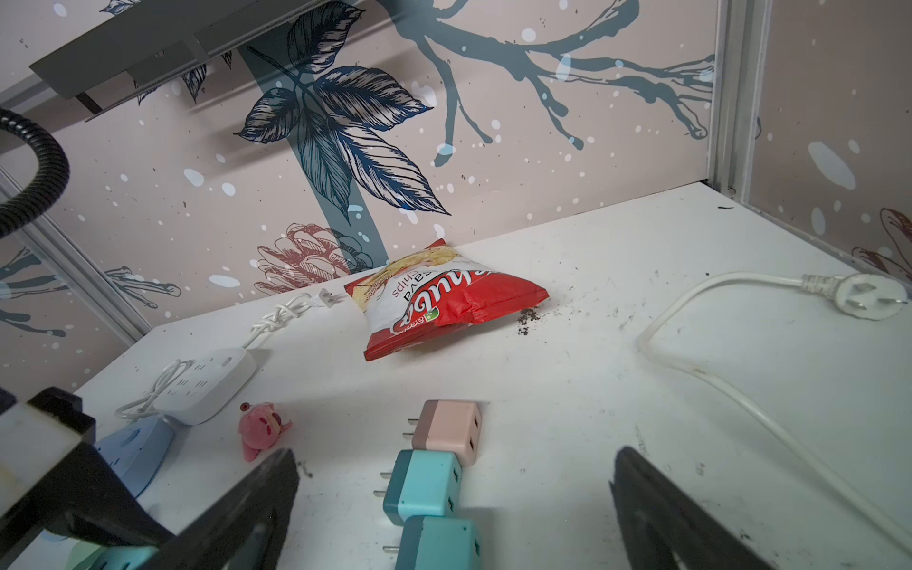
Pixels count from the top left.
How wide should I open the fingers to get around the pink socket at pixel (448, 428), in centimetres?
Roughly 4.9 centimetres.
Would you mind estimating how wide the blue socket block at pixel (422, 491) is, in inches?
Roughly 1.9 inches.
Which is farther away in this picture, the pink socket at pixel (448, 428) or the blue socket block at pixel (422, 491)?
The pink socket.
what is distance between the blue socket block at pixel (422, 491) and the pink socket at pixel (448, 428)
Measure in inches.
Roughly 1.7 inches.
